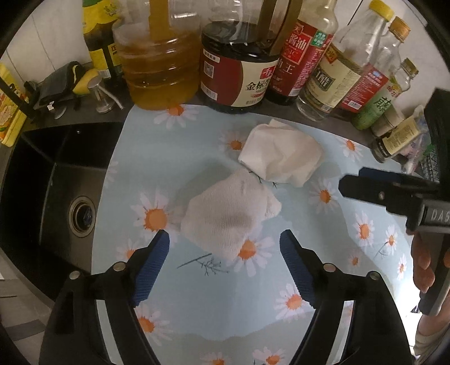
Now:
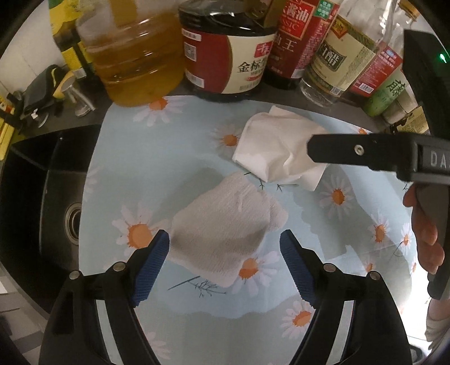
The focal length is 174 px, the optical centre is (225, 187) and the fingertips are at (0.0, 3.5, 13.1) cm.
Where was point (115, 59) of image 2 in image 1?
[145, 68]
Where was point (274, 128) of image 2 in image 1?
[272, 137]
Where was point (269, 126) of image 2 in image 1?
[268, 135]
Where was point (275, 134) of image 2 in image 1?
[273, 142]
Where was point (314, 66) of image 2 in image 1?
[309, 86]
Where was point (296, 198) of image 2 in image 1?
[289, 194]
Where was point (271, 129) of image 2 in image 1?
[270, 137]
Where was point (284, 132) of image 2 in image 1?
[280, 140]
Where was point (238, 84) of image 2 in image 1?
[245, 99]
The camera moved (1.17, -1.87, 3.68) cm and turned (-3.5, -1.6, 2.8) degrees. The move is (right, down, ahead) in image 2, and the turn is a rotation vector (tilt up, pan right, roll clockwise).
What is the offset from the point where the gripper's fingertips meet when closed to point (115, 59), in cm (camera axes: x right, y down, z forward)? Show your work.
In image 1: (145, 68)
Lens distortion: too large to triangulate
Estimated depth ≈ 11.1 cm
Right of the camera ≈ -11.0 cm
Down from the camera ≈ -12.8 cm
Offset = (right, down, depth) − fingertips = (-11.0, -12.8, 11.1) − (0.0, 3.5, 13.1) = (-11.0, -16.3, -2.0) cm
Is that point where the fingertips would close? no
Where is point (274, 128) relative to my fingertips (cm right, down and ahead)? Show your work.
In image 1: (272, 137)
Lens distortion: small
Without the rotation = (272, 137) rotated by (3.5, 1.6, -2.8) degrees = (275, 122)
Disparity in y = 122 − 128 = -6 px, too small to triangulate
Estimated depth ≈ 14.3 cm
Right of the camera ≈ 4.3 cm
Down from the camera ≈ -5.2 cm
Offset = (right, down, depth) − fingertips = (4.3, -5.2, 14.3) − (0.0, 3.5, 13.1) = (4.3, -8.7, 1.2) cm
Is that point where the fingertips would close? no
